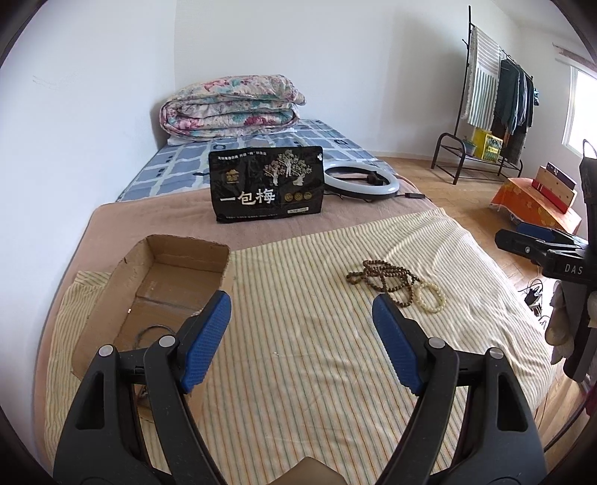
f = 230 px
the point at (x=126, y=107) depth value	59.2 cm
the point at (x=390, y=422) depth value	18.6 cm
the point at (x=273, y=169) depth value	44.9 cm
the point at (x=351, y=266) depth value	38.5 cm
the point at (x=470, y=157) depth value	153.9 cm
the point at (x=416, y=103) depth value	161.8 cm
